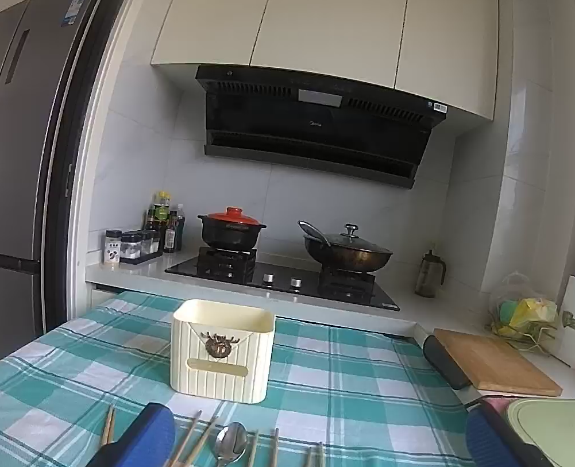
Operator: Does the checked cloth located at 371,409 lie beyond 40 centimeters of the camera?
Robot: Yes
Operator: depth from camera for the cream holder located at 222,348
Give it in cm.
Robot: Roughly 50.2 centimeters
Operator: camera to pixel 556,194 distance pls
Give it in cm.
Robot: Roughly 90.7 centimeters
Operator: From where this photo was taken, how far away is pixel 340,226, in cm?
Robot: Roughly 152.7 centimeters
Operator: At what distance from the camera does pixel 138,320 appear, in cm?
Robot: Roughly 79.0 centimeters
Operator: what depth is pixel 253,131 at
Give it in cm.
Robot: Roughly 137.9 centimeters
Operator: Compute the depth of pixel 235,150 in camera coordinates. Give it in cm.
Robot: Roughly 144.5 centimeters
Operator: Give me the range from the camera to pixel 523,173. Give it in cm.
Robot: Roughly 98.2 centimeters
